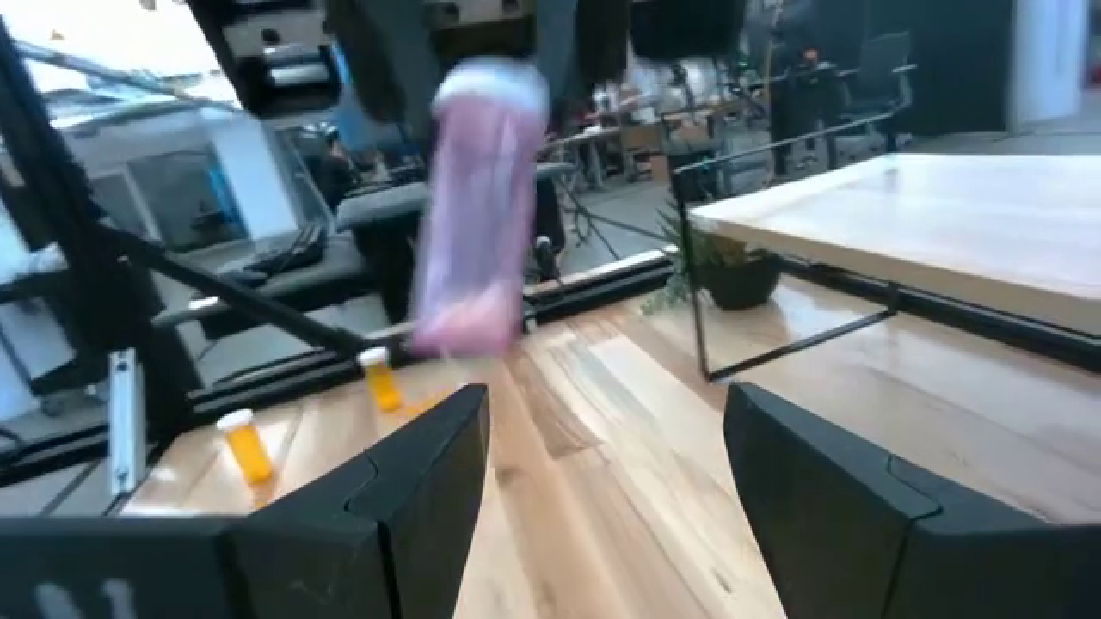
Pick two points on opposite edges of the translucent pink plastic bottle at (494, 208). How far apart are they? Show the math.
True span ≈ 2.2 cm
Edges: (432, 202), (531, 212)
Apparent span = √((531 - 432)² + (212 - 202)²) = 100 px
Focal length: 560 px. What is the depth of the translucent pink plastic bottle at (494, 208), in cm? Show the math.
Depth = focal length × true span / apparent span = 560 × 2.2 / 100 = 12.3 cm
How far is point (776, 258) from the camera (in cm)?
58.8
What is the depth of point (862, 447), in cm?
7.6
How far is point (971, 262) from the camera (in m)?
0.224
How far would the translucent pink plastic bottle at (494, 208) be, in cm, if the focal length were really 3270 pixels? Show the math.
Depth = focal length × true span / apparent span = 3270 × 2.2 / 100 = 71.9 cm
